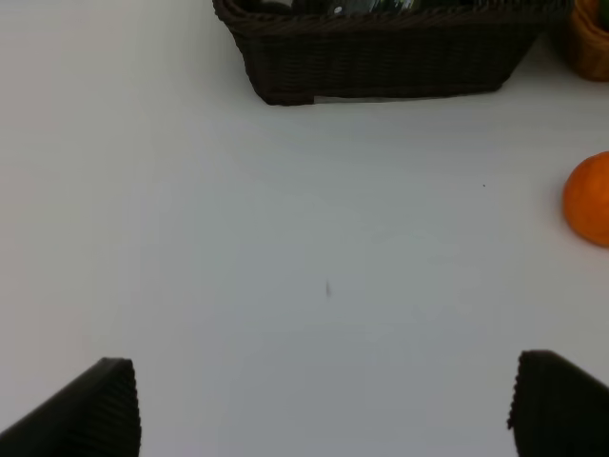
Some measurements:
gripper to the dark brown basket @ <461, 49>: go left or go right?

Right.

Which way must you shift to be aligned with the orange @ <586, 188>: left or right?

Right.

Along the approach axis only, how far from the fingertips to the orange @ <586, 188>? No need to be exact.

32 centimeters.

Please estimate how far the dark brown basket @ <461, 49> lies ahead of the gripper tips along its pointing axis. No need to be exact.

42 centimeters.

